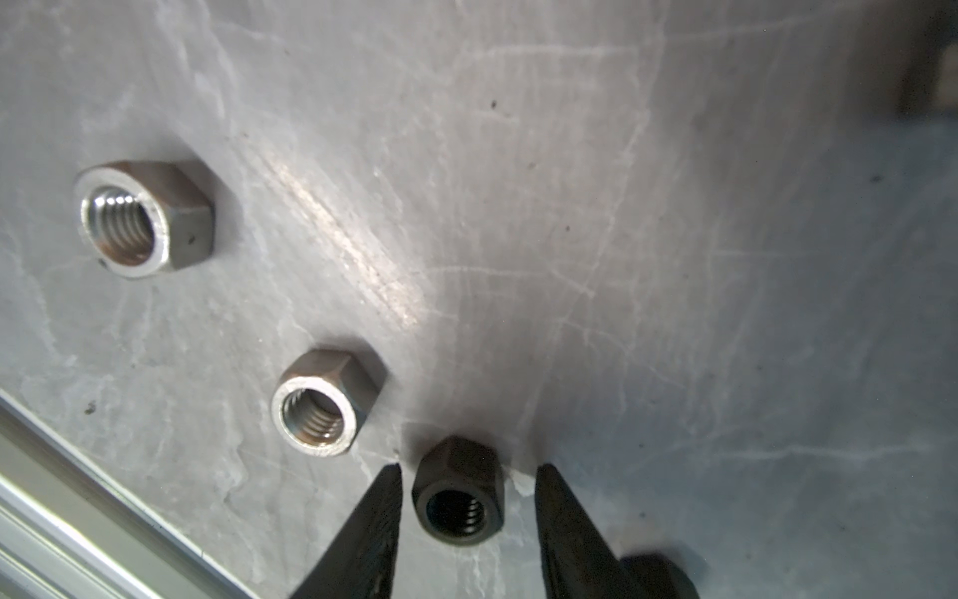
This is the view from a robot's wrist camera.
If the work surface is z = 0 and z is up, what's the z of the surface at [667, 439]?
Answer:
0.0 cm.
